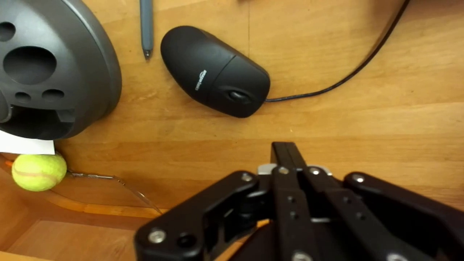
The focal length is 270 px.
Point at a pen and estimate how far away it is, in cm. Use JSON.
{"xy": [146, 27], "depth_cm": 23.8}
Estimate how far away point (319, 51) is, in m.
0.218
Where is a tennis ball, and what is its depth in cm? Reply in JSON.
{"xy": [39, 172], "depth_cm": 36.7}
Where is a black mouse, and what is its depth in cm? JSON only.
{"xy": [216, 70], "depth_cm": 22.2}
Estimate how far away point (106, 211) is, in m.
0.455
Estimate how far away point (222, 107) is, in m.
0.247
